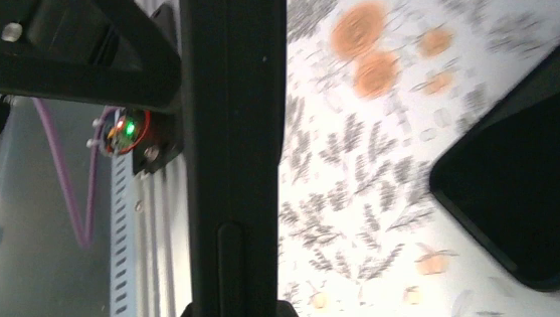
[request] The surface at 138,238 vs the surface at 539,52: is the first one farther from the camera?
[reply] Yes
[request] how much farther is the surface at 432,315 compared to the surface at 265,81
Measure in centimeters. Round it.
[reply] Roughly 16 cm
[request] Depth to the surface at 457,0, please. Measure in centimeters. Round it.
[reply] Roughly 26 cm
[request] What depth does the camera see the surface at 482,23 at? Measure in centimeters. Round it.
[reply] Roughly 25 cm
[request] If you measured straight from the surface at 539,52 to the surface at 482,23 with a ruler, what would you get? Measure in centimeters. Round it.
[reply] Roughly 4 cm
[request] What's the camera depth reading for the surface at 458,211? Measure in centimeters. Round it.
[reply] Roughly 21 cm
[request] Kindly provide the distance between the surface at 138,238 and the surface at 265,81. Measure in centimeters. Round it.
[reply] Roughly 37 cm
